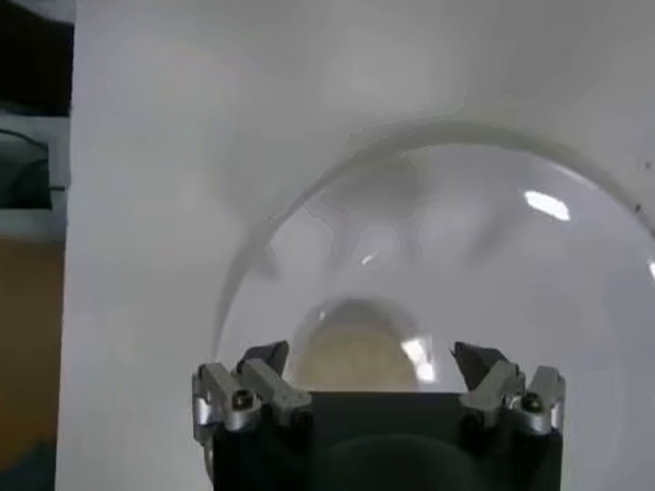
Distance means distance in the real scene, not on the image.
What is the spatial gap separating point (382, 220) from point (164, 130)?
0.162 m

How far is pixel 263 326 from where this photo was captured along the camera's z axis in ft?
0.923

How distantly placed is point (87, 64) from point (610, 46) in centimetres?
36.9

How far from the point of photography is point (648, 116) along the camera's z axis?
11.73 inches

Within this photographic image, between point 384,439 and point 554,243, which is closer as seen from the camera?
point 384,439

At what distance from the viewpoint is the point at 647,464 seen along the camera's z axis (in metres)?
0.289

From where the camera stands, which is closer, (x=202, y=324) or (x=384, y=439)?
(x=384, y=439)

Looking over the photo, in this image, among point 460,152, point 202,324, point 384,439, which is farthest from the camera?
point 202,324

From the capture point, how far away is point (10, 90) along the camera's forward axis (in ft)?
2.481

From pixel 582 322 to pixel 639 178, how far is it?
4.39 inches

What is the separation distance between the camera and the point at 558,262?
0.290 m

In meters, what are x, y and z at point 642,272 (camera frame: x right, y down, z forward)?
(0.212, 0.018, 0.280)

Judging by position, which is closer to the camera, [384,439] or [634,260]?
[384,439]

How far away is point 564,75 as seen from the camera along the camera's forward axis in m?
0.300

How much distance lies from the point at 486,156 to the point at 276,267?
0.498 ft

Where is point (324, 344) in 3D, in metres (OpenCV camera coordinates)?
(-0.001, 0.064, 0.282)

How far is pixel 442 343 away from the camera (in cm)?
29.5

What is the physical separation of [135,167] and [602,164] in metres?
0.327

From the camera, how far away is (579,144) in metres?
0.299

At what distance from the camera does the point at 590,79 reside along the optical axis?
299mm

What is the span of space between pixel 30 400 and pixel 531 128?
1221mm

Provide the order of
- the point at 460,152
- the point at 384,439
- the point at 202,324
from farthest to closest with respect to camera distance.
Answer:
the point at 202,324, the point at 460,152, the point at 384,439

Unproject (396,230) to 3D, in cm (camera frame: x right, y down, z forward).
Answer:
(4.7, -1.0, 29.0)
